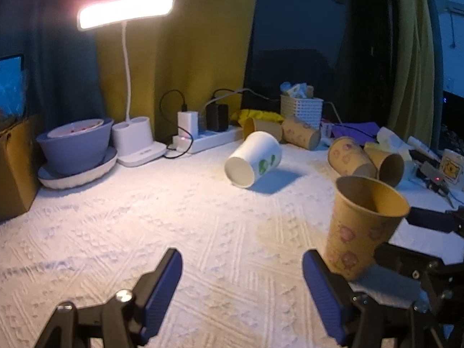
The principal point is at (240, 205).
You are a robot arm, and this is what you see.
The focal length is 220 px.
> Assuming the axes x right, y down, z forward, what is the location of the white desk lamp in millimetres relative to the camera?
(-220, -108, 426)
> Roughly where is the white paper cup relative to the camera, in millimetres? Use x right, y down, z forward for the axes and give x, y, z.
(27, -63, 324)
